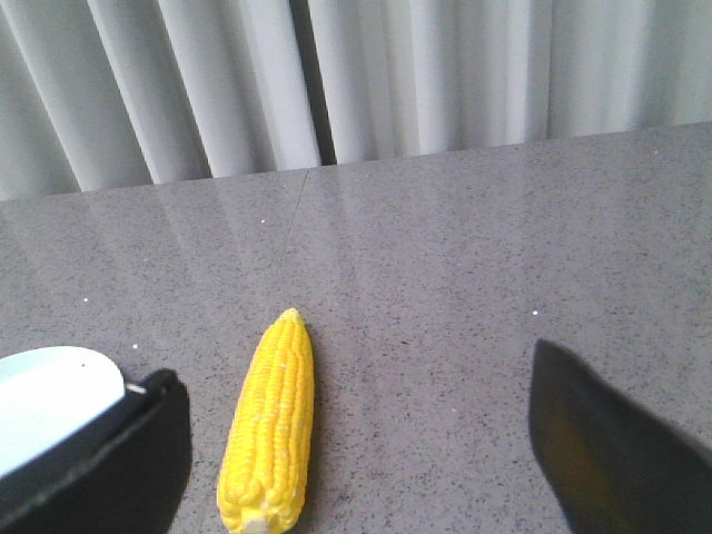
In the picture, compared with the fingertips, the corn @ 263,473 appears lower.
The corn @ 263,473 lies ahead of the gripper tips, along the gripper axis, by 5.3 inches.
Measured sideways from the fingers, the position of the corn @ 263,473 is 2.0 inches left.
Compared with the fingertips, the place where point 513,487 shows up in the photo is lower.
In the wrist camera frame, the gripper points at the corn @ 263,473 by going down.
